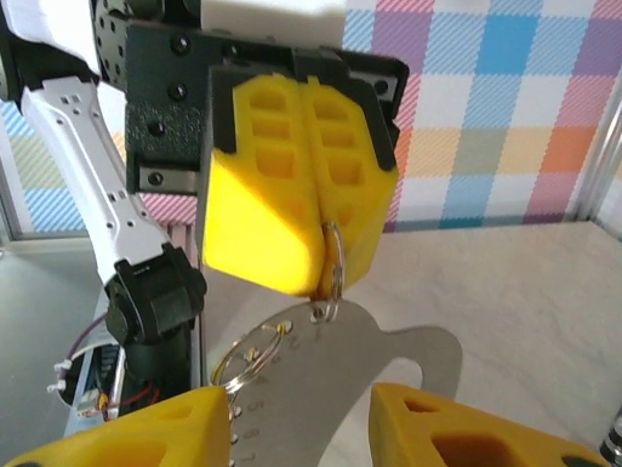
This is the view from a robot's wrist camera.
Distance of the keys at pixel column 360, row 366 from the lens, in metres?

Approximately 0.136 metres

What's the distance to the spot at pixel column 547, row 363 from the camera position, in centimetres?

Approximately 57.0 centimetres

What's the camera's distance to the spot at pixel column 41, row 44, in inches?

Approximately 16.4 inches

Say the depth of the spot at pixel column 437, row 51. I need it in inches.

Approximately 28.5 inches

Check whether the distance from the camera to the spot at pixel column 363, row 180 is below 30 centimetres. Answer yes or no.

Yes

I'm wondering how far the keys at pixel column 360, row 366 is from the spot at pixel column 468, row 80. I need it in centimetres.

Approximately 72.1 centimetres

